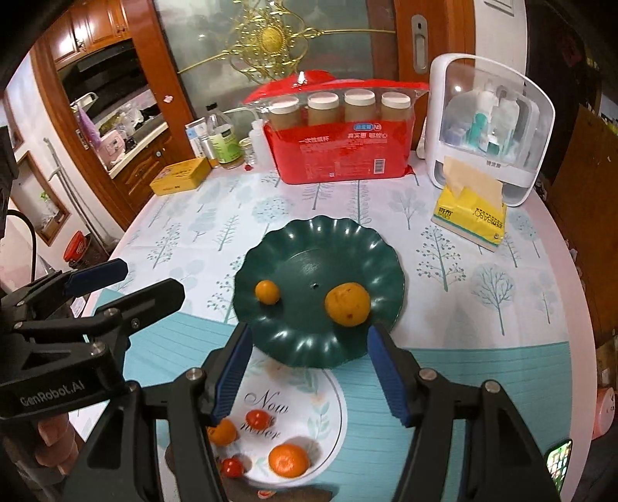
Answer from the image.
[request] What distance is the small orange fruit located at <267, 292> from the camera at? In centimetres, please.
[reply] 31.1
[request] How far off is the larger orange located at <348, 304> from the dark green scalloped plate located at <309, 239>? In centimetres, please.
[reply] 15.0
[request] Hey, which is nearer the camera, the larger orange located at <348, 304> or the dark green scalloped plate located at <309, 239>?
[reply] larger orange
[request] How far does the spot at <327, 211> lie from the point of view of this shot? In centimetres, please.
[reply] 42.8
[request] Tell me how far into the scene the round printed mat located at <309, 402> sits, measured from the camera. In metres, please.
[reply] 0.250
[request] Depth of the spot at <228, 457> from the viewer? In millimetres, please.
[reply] 213
